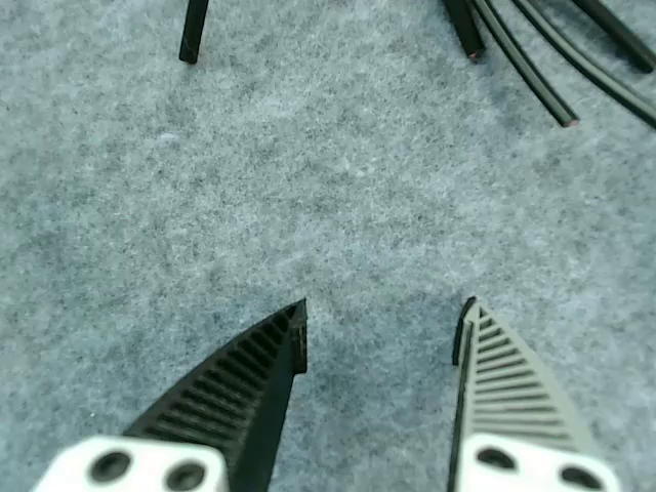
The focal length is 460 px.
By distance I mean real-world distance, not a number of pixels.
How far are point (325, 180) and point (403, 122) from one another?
0.089 feet

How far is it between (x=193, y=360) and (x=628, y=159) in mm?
131

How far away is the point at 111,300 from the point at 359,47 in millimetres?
105

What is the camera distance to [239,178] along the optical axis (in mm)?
137

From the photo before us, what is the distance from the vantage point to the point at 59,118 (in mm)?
147

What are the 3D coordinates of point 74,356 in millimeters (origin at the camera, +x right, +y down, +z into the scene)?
(-78, 34, 142)

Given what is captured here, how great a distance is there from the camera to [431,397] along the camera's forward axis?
0.12 meters

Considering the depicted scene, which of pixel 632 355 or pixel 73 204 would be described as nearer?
pixel 632 355

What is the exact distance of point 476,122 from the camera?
0.13 m

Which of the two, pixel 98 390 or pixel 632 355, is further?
pixel 98 390

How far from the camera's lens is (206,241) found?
0.452 feet

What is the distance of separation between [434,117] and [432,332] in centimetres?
5.9

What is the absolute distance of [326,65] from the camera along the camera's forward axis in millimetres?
135

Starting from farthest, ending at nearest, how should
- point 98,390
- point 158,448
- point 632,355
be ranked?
point 98,390
point 632,355
point 158,448

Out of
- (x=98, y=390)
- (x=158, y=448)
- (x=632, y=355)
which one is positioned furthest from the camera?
(x=98, y=390)

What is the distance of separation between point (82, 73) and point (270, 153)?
2.65 inches

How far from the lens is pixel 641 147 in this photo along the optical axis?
12.0cm

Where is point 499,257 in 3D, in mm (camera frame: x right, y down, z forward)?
(46, 3, 124)

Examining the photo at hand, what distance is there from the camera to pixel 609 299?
0.391 feet

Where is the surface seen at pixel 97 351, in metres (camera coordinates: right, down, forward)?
(-0.070, 0.032, 0.141)

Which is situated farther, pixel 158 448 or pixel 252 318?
pixel 252 318

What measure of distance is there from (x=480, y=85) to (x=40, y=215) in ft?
0.45

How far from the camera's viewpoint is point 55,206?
0.15 meters
